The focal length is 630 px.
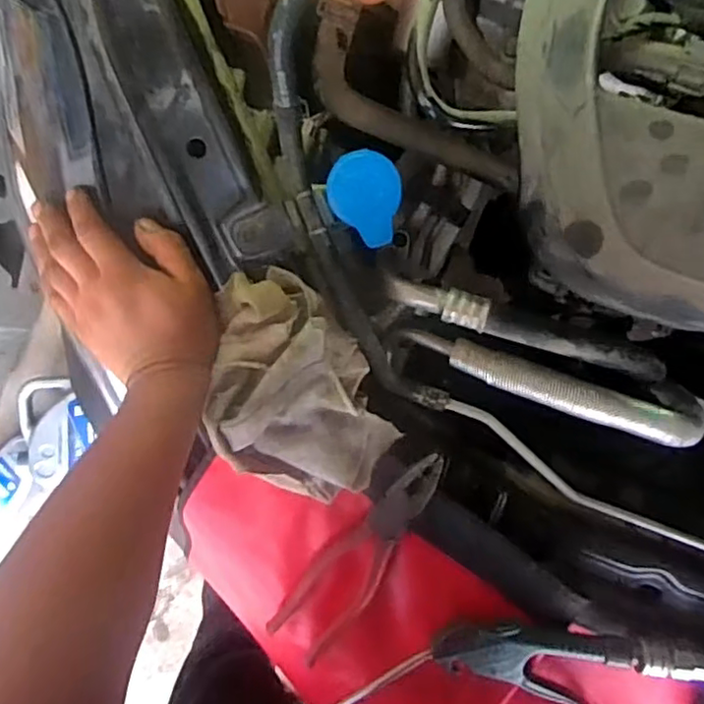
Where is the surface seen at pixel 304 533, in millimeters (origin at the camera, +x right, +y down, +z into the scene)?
(-37, 143, 495)

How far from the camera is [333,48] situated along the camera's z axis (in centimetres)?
44.5

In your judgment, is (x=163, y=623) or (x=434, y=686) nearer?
(x=434, y=686)

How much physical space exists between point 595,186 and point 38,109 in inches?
14.85

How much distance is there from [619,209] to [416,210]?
0.886 feet

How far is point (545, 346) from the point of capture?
462 millimetres

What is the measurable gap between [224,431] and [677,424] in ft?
1.134

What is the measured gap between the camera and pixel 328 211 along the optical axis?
0.430 meters

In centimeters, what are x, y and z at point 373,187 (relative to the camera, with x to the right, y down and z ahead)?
(1.4, -11.0, 41.9)

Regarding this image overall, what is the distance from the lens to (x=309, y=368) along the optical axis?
0.440 metres

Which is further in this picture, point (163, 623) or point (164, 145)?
point (163, 623)

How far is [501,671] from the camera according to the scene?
47.6cm

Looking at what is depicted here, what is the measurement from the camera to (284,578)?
51.8 centimetres

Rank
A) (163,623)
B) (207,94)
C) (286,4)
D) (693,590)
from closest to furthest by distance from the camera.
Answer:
(286,4), (207,94), (693,590), (163,623)

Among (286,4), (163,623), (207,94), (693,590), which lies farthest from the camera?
(163,623)

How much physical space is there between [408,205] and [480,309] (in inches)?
7.36

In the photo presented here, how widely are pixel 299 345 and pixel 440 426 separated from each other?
134mm

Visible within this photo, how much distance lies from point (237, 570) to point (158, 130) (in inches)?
14.11

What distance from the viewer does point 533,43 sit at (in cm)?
34.3

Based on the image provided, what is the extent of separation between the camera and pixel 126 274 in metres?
0.426

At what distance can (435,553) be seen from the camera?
485mm

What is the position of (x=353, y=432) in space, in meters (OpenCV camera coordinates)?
(0.001, 0.059, 0.462)
